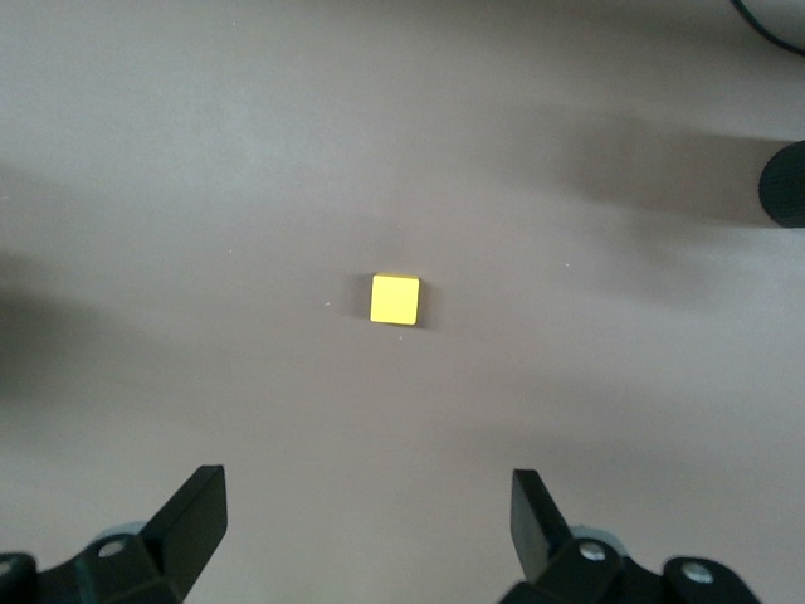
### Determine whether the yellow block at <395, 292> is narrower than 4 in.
yes

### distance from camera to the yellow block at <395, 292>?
roughly 20.9 in

